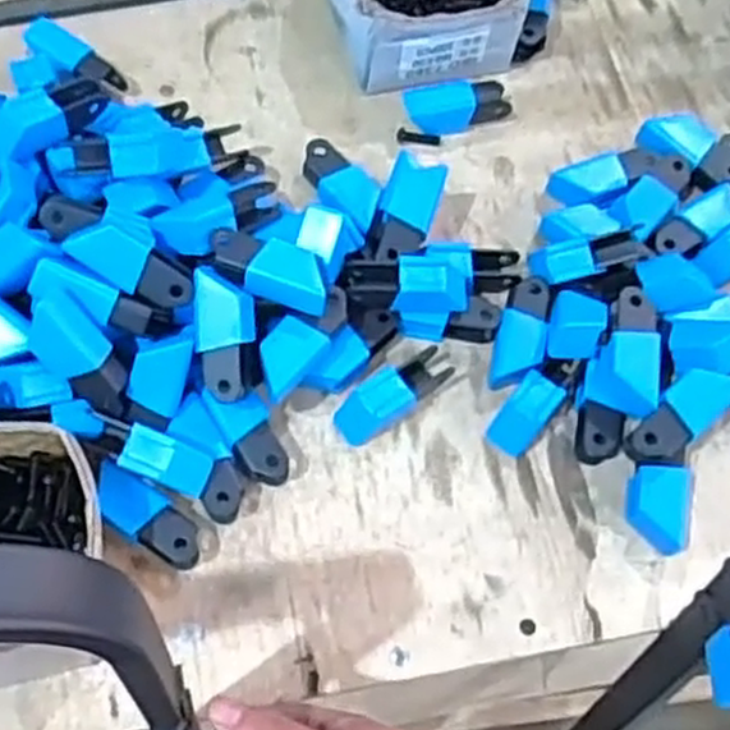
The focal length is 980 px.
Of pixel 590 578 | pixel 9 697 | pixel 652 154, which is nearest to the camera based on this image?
pixel 9 697

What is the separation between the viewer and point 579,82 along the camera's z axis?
2.803 ft

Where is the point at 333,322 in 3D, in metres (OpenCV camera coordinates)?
(-0.022, -0.028, 0.656)

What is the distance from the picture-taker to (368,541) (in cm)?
65.0

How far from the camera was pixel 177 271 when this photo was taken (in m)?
0.624

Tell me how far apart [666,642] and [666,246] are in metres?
0.293

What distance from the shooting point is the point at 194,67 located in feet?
2.648

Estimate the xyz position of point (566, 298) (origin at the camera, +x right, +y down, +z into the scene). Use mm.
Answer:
(143, -47, 707)

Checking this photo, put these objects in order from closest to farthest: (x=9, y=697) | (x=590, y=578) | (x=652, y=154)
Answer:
(x=9, y=697)
(x=590, y=578)
(x=652, y=154)

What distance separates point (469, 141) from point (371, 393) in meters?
0.261

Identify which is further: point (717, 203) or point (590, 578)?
point (717, 203)

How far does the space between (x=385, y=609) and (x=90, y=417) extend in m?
0.227

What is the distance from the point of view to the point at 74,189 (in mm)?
682

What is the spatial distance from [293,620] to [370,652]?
2.05 inches

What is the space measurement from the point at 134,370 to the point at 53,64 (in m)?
0.276

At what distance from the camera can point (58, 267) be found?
0.610 m

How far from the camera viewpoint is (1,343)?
614mm

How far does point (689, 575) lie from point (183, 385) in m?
0.356

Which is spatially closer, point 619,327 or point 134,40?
point 619,327

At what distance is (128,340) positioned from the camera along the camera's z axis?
0.636 metres

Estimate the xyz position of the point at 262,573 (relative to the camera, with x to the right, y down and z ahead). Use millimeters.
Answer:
(-66, 134, 630)

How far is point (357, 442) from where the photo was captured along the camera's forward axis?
0.672m

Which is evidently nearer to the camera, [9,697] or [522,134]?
[9,697]
